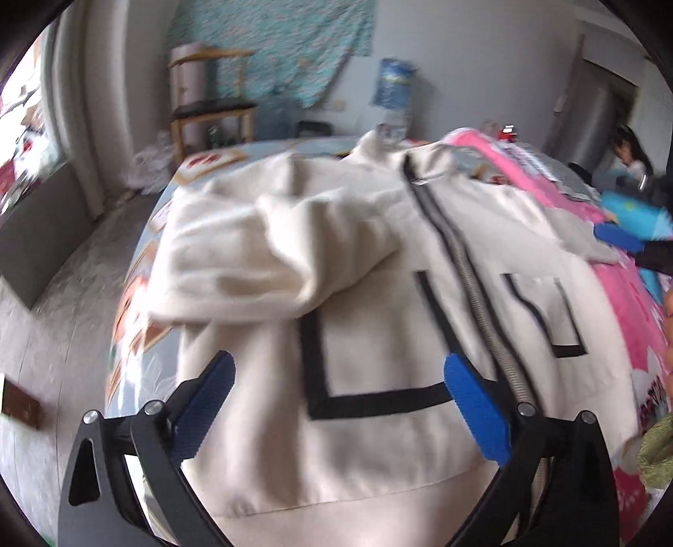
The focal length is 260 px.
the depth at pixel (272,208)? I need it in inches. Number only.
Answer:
9.4
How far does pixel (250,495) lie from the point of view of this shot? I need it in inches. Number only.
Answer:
4.1
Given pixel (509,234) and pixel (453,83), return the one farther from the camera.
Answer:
pixel (453,83)
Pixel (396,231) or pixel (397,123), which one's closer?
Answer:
pixel (396,231)
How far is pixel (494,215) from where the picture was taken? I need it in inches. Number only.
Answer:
12.6
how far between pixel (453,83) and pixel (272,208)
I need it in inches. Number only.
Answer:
85.3
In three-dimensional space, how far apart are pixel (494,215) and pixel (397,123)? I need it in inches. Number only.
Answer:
62.9
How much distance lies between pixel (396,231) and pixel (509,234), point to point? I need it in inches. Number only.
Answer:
6.9
